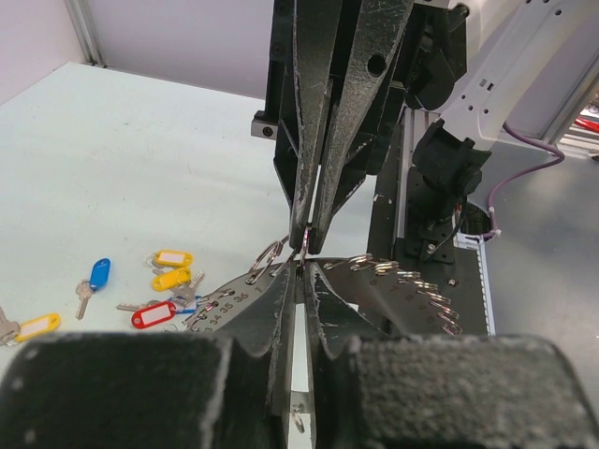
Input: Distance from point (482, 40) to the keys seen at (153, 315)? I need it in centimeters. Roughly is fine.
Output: 43 centimeters.
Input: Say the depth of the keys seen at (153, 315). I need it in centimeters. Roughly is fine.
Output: 41 centimeters.
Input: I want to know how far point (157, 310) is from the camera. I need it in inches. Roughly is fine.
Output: 16 inches.
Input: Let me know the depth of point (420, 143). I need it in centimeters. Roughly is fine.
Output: 49 centimeters.
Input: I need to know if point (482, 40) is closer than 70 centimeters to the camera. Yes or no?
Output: Yes.
